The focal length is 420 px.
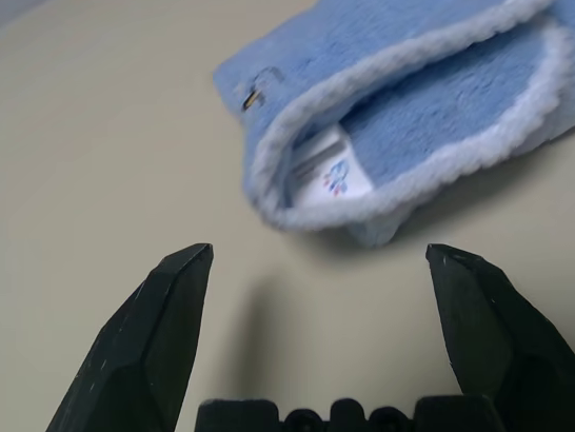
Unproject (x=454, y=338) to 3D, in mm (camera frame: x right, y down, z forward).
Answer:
(41, 31, 104)

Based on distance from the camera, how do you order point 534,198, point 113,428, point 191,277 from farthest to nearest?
point 534,198 → point 191,277 → point 113,428

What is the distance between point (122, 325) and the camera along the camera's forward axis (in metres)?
0.084

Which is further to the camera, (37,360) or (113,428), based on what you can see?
(37,360)

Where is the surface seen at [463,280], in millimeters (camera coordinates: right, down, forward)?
(42, 15, 100)

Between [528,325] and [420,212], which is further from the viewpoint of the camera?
[420,212]

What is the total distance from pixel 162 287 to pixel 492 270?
7.6cm

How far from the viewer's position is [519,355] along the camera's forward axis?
0.077 m

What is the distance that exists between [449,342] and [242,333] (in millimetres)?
80

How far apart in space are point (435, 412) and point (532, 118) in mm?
101

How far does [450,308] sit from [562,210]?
3.10 inches

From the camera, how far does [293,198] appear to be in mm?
135

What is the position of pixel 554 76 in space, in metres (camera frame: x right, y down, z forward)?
(0.081, -0.042, 0.130)

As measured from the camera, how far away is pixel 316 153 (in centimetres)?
13.9

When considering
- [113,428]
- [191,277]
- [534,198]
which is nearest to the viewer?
[113,428]

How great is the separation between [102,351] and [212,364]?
8.4 cm

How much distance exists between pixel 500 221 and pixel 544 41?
0.203 feet

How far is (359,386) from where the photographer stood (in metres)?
0.138

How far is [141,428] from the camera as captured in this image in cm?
8.0

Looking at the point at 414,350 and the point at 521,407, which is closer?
the point at 521,407

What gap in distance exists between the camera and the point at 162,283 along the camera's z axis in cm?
9.6

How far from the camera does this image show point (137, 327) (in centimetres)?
8.3

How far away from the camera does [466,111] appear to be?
13.3 cm
